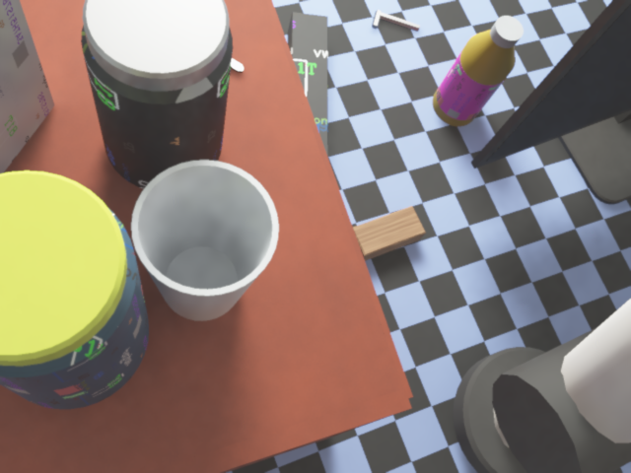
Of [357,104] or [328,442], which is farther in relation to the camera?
[357,104]

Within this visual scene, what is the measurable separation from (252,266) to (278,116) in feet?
0.467

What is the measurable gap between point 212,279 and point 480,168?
469 millimetres

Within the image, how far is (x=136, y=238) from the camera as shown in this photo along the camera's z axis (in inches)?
12.83

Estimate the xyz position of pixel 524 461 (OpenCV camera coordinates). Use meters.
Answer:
(0.182, 0.197, 0.590)

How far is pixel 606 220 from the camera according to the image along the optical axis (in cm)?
80.6

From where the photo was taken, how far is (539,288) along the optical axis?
0.758 metres

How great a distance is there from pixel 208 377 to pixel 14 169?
18.1cm

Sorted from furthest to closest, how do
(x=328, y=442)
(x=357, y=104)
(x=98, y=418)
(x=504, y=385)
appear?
1. (x=357, y=104)
2. (x=328, y=442)
3. (x=504, y=385)
4. (x=98, y=418)

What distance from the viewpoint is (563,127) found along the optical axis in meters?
0.702

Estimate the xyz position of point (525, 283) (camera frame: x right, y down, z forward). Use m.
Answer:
(0.236, 0.052, 0.757)

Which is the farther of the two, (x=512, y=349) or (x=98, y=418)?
(x=512, y=349)

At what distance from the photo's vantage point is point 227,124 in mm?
467

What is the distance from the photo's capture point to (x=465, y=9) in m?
0.880

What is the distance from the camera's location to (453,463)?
2.207ft

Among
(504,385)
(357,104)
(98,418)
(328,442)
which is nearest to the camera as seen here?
(98,418)

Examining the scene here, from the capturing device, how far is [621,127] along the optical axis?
846mm

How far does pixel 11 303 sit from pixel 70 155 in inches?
7.76

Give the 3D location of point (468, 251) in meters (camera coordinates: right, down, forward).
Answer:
(0.172, 0.017, 0.758)

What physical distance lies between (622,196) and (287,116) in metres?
0.512

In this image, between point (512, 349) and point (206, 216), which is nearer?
point (206, 216)

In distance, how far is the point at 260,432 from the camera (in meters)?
0.400

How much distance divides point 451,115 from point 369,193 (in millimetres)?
141
